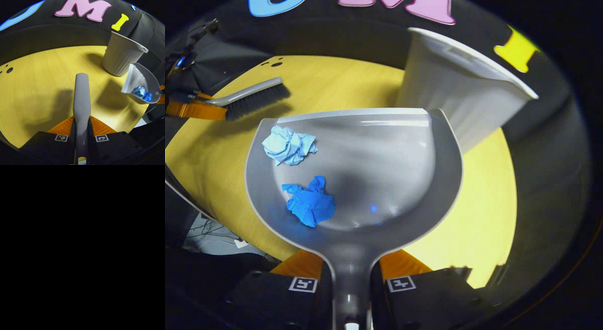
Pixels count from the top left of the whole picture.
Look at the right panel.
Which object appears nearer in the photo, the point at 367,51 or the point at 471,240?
the point at 471,240

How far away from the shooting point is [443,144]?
16.6 centimetres

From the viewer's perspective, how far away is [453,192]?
129mm

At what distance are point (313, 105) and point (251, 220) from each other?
26.1 centimetres

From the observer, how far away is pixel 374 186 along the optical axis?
156 millimetres

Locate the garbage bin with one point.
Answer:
(467, 89)

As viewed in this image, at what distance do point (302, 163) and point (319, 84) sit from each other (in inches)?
11.42

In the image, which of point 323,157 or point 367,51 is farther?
point 367,51

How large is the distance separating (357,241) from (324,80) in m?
0.408

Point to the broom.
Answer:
(250,101)

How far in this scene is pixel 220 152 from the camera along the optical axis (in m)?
0.183

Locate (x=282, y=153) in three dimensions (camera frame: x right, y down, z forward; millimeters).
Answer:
(-103, -15, 140)

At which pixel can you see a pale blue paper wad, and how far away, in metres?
(288, 145), 0.143 metres

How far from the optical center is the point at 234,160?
186 mm

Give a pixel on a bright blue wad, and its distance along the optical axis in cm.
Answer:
[310,204], 13.4 cm

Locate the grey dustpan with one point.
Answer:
[376, 158]

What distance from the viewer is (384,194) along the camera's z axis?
154mm

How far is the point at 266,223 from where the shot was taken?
90mm

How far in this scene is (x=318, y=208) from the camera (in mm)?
135

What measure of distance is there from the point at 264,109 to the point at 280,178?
245 mm

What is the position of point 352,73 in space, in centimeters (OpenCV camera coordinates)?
(-7.2, -28.9, 37.5)

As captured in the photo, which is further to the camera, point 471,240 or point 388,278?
point 471,240
